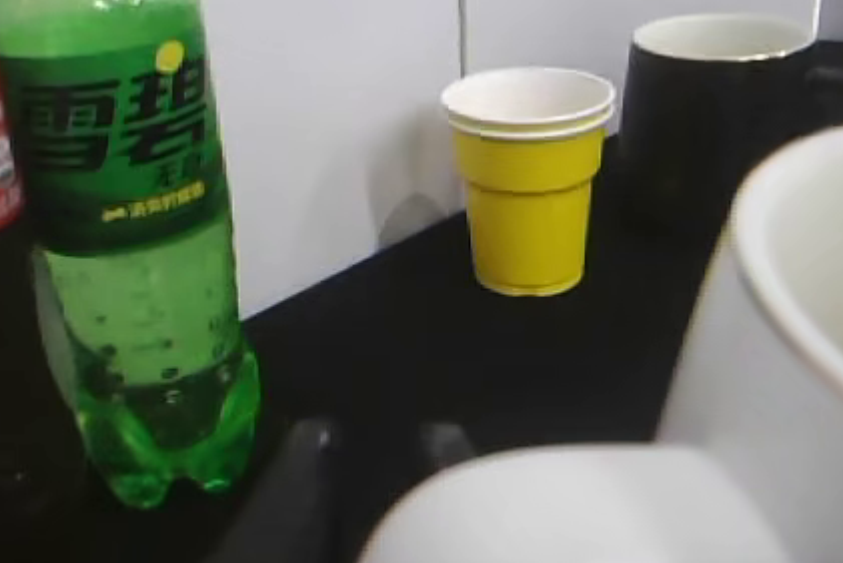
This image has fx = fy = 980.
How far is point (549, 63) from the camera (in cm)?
53.2
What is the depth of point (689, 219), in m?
0.46
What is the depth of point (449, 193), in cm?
49.8
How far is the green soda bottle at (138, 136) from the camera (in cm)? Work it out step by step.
Actual size ~ 5.6 cm
Edges: (16, 155), (218, 124)
Apparent size = sqrt((218 - 16)**2 + (155 - 124)**2) = 204 px
Depth = focal length * actual size / apparent size = 980 * 5.6 / 204 = 26.9 cm
